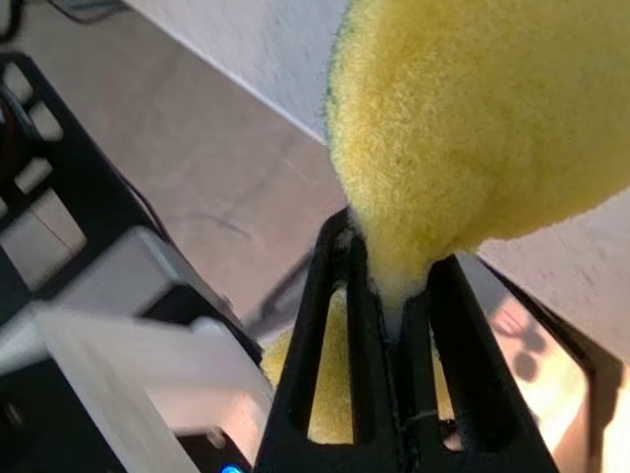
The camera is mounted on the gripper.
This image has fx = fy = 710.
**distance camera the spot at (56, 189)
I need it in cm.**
55.3cm.

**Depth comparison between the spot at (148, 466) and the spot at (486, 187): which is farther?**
The spot at (148, 466).

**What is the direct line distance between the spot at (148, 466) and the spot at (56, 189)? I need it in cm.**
35.3cm.

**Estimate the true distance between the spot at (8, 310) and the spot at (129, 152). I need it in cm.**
118.0cm.

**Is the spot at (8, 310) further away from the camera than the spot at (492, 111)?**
Yes.

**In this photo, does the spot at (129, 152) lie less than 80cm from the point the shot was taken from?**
No.

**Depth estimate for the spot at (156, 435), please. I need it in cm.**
27.9cm.

